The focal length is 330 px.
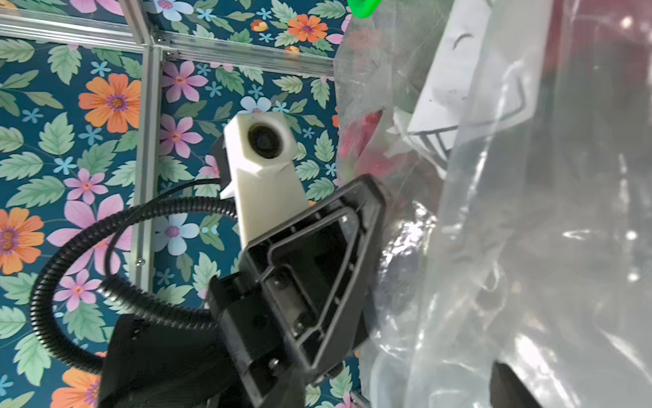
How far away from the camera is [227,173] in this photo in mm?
204

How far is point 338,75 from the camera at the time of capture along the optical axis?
2.450ft

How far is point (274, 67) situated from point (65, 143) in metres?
0.430

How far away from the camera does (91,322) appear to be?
70.1 cm

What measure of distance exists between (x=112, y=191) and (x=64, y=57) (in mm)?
269

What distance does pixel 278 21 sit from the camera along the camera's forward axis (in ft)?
2.411

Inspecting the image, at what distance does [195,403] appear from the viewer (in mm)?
201

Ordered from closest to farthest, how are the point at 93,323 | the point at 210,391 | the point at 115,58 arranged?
the point at 210,391 → the point at 93,323 → the point at 115,58

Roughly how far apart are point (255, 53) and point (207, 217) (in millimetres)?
370

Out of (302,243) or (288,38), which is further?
(288,38)

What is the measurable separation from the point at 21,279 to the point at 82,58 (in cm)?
40.5

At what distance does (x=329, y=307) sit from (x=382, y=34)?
470 millimetres

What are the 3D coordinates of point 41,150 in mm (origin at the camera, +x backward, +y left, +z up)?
(-731, 518, 96)

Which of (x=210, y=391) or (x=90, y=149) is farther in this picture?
(x=90, y=149)

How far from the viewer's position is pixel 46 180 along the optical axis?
0.724 meters

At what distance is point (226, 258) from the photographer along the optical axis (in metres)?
0.769

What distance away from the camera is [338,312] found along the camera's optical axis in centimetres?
13.6

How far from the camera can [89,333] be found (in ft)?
2.288

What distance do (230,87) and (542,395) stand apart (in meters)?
0.816

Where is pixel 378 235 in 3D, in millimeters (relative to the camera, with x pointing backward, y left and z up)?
(-125, -21, -11)

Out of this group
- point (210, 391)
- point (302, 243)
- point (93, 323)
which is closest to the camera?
point (302, 243)

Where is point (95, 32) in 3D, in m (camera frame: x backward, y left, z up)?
(-0.755, 0.450, 0.322)

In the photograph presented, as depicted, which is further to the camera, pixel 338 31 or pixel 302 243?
pixel 338 31
